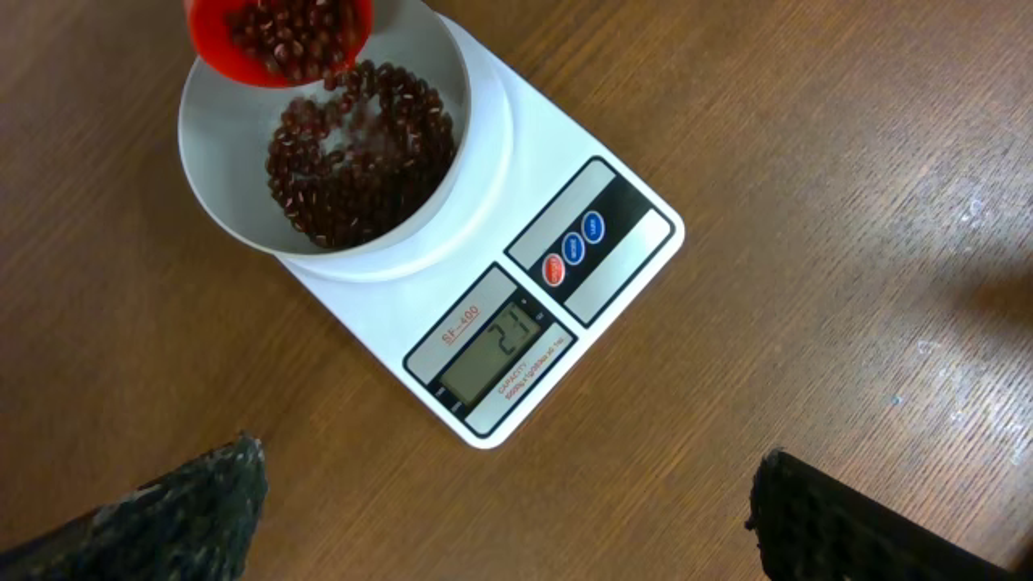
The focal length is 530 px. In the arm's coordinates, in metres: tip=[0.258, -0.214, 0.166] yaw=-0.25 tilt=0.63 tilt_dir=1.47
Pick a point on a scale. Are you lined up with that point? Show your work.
Scale: at (478, 300)
Where the gripper would land if it went straight down: (551, 416)
Offset right in the image ≈ -0.035 m
Offset up in the image ≈ 0.055 m
Image right, in the arm's axes = (cos(yaw), sin(yaw)) = (cos(-0.25), sin(-0.25)) = (0.969, -0.247)
Image up, in the arm's axes = (-sin(yaw), cos(yaw)) = (0.247, 0.969)
Move = offset right × image right + offset up × image up = -0.035 × (0.969, -0.247) + 0.055 × (0.247, 0.969) = (-0.020, 0.062) m
Target = tip + move = (0.258, -0.214) + (-0.020, 0.062) = (0.238, -0.152) m
Length of the move = √((-0.020)² + 0.062²) = 0.065 m
Lined up (within 0.02 m)? 0.065 ≥ 0.02, so no
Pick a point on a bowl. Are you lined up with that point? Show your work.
Bowl: at (231, 112)
Where the gripper would land if it went straight down: (551, 416)
Offset right in the image ≈ -0.138 m
Offset up in the image ≈ 0.133 m
Image right, in the arm's axes = (cos(yaw), sin(yaw)) = (cos(-0.25), sin(-0.25)) = (0.969, -0.247)
Image up, in the arm's axes = (-sin(yaw), cos(yaw)) = (0.247, 0.969)
Move = offset right × image right + offset up × image up = -0.138 × (0.969, -0.247) + 0.133 × (0.247, 0.969) = (-0.101, 0.163) m
Target = tip + move = (0.258, -0.214) + (-0.101, 0.163) = (0.157, -0.051) m
Length of the move = √((-0.101)² + 0.163²) = 0.192 m
Lined up (within 0.02 m)? 0.192 ≥ 0.02, so no
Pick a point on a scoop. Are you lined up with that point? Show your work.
Scoop: at (220, 54)
Where the gripper would land if it went straight down: (551, 416)
Offset right in the image ≈ -0.105 m
Offset up in the image ≈ 0.123 m
Image right, in the arm's axes = (cos(yaw), sin(yaw)) = (cos(-0.25), sin(-0.25)) = (0.969, -0.247)
Image up, in the arm's axes = (-sin(yaw), cos(yaw)) = (0.247, 0.969)
Move = offset right × image right + offset up × image up = -0.105 × (0.969, -0.247) + 0.123 × (0.247, 0.969) = (-0.071, 0.145) m
Target = tip + move = (0.258, -0.214) + (-0.071, 0.145) = (0.187, -0.069) m
Length of the move = √((-0.071)² + 0.145²) = 0.161 m
Lined up (within 0.02 m)? 0.161 ≥ 0.02, so no
